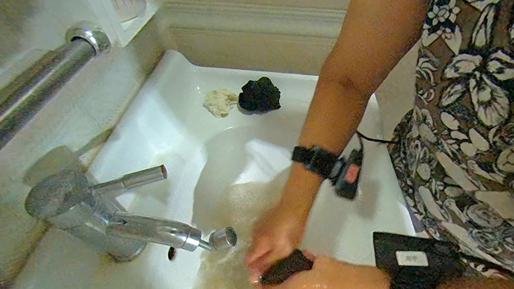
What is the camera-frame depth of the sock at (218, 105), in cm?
51.9
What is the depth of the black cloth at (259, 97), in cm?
53.4
